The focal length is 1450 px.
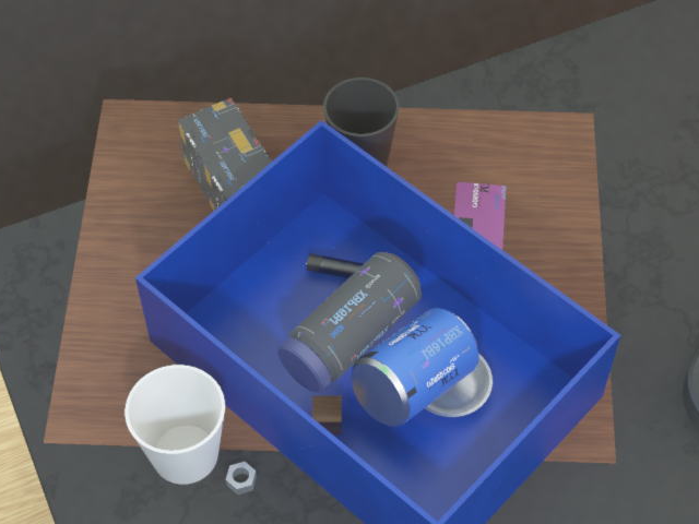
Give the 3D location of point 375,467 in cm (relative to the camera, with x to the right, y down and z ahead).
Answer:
(2.5, 19.9, 140.3)

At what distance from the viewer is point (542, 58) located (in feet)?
5.557

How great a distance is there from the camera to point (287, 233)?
5.103 ft

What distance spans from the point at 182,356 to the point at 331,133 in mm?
272

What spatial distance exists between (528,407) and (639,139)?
1.213 feet

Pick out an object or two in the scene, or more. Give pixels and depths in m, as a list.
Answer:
- jar (350,321): 1.356 m
- can (414,367): 1.351 m
- cup (364,115): 1.577 m
- box (221,151): 1.528 m

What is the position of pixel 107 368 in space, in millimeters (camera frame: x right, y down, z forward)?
(-245, 108, 1469)

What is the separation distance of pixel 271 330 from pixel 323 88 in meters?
0.605

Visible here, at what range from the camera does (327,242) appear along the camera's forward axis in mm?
1548

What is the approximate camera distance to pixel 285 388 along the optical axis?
1.452 meters

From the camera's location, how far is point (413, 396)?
4.416 ft

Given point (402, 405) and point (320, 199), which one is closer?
point (402, 405)

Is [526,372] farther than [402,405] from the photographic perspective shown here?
Yes

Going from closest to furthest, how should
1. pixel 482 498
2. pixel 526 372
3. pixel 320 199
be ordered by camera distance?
pixel 482 498 → pixel 526 372 → pixel 320 199

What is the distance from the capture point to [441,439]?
142.0 centimetres

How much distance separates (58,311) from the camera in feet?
4.943

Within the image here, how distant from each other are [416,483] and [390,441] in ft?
0.165

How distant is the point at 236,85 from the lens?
192.4 centimetres
